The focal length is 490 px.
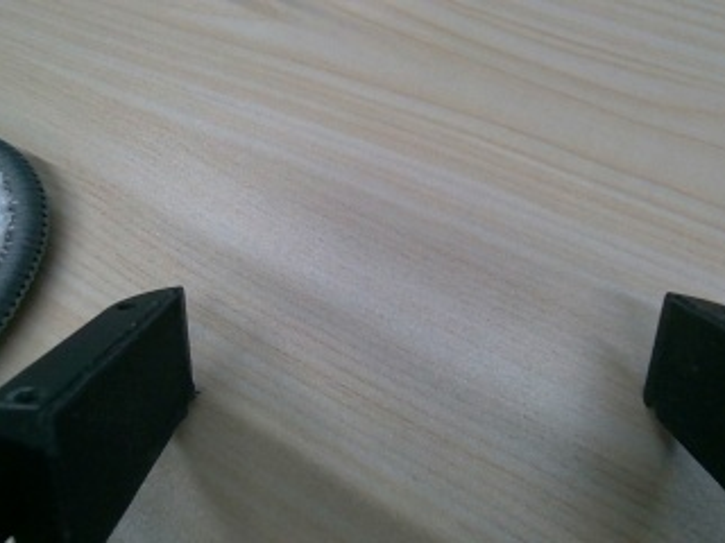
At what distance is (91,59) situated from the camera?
144mm

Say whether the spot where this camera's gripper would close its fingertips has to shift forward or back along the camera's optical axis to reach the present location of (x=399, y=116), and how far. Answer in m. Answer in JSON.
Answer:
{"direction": "forward", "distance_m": 0.020}

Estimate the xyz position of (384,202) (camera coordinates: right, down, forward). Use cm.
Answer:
(0.5, -1.7, 11.9)

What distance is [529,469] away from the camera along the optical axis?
91 millimetres

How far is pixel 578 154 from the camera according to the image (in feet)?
0.414

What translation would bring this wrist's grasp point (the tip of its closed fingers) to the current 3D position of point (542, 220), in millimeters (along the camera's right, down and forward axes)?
(33, -19, 5)

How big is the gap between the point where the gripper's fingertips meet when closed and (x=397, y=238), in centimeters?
1.4

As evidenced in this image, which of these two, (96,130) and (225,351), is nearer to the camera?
(225,351)

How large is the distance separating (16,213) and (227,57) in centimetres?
7.1

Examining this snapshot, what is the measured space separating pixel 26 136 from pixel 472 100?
12.0cm

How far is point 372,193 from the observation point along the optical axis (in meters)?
0.121

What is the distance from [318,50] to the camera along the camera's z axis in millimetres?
145

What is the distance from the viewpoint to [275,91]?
137 mm

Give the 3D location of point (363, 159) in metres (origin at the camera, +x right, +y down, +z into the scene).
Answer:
(0.000, -0.029, 0.126)

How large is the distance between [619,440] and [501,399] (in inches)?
0.91

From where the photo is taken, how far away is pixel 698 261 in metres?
0.111

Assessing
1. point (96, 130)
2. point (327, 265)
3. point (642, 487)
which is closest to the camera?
point (642, 487)

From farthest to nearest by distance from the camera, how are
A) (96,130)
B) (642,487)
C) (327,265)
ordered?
(96,130) > (327,265) > (642,487)

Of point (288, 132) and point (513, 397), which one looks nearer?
point (513, 397)

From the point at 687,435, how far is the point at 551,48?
11.6 centimetres

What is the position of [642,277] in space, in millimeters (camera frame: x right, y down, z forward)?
(63, 1, 110)

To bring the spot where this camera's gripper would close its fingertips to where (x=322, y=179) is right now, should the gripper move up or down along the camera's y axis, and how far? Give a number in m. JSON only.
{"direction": "up", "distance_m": 0.029}

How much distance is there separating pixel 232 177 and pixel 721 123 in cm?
13.1

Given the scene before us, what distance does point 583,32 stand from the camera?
14.8cm

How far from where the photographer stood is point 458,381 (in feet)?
0.325
